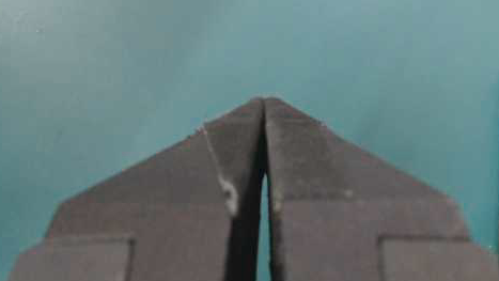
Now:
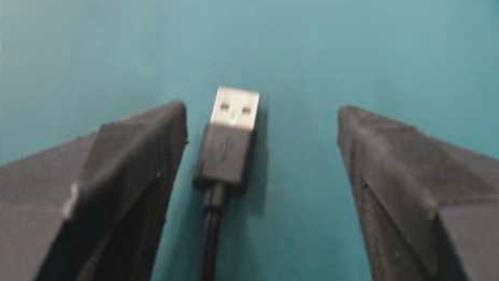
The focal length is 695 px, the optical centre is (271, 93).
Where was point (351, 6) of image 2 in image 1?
[351, 112]
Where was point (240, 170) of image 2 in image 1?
hidden
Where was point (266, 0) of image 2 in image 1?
[277, 76]
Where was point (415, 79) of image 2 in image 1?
hidden
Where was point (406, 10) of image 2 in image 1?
[402, 136]
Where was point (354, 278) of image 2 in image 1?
out of view
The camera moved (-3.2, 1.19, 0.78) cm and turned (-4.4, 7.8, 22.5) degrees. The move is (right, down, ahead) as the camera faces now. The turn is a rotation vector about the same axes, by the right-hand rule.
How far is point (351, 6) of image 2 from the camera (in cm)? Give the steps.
Same point in image 1: (351, 112)
Lens distortion: small
With the camera's turn undone = (351, 112) rotated by (4.4, -7.8, -22.5) degrees = (249, 46)
Parallax in x = 249 − 351 = -102 px
Pixels from centre = 249 − 271 = -22 px
Depth = (focal length × move right − pixels from centre × move ahead) / parallax = (695 × (-3.2) − (-22) × 0.78) / (-102) = (-2224 − (-17.16)) / (-102) = -2206.84 / (-102) = 21.6 cm
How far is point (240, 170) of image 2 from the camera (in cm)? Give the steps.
Same point in image 1: hidden, so can't triangulate
Depth by eye ≈ 16.9 cm
